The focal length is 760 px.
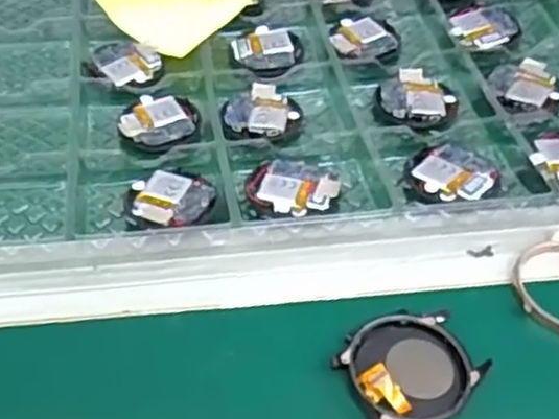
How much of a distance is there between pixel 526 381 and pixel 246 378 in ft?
0.347

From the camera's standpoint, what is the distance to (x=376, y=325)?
30.5 cm

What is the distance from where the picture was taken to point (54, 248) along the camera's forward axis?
1.066 feet

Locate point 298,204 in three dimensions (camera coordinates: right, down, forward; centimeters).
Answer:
(0.8, -0.2, 34.4)

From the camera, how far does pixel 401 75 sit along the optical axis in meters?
0.422

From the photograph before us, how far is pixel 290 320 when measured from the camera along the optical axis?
1.020ft

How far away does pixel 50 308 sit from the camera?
30.8 centimetres

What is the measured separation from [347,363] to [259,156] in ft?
0.408

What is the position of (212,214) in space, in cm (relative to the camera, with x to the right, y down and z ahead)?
(-3.0, 0.2, 33.9)

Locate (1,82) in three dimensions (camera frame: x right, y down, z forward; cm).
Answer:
(-15.5, -7.1, 40.9)

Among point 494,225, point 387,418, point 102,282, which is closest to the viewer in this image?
point 387,418

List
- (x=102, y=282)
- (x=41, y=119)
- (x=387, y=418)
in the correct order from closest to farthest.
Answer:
(x=387, y=418) < (x=102, y=282) < (x=41, y=119)

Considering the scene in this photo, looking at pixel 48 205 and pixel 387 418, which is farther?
pixel 48 205

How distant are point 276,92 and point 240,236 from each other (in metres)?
0.107

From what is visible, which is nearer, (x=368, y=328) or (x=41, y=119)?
(x=368, y=328)

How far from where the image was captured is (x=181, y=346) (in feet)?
0.994

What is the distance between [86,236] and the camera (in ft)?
1.084

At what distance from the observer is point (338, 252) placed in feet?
1.102

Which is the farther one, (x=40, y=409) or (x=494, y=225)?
(x=494, y=225)

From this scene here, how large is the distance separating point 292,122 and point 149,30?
0.355ft

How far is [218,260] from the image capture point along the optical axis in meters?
0.329

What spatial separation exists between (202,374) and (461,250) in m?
0.127

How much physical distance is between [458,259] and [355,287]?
48 mm
